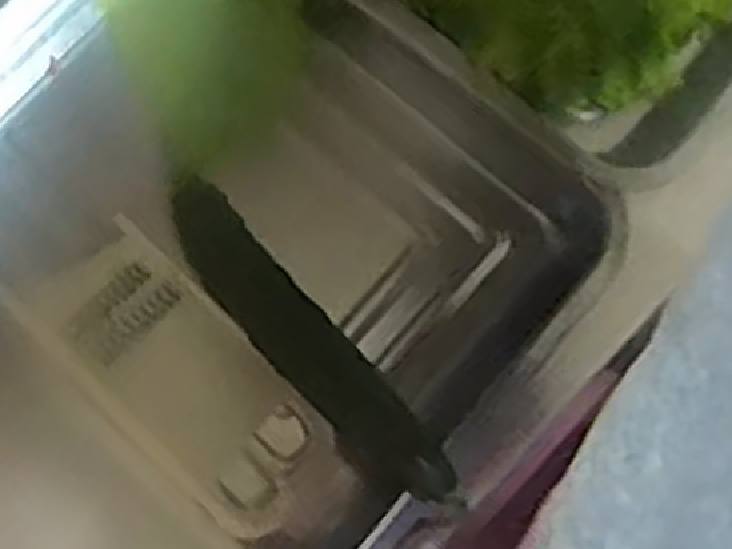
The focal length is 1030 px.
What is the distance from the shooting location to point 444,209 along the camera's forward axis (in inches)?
21.89

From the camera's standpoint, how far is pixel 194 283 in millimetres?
516

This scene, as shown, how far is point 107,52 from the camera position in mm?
534

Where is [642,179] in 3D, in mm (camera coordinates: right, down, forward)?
(127, -49, 538)

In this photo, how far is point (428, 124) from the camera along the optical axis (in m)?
0.561

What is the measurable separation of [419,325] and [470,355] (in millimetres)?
28

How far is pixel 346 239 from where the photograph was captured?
554 millimetres

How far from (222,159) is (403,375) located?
5.62 inches

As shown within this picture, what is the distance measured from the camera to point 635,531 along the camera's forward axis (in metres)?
0.281

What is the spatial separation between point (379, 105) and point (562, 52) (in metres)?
0.093

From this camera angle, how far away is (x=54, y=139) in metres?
0.518

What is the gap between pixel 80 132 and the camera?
524 millimetres

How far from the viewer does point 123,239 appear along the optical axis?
0.510 meters

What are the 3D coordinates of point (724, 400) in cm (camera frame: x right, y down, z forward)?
(7.9, 2.7, 26.9)

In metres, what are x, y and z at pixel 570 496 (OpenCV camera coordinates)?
(0.051, 0.057, 0.306)
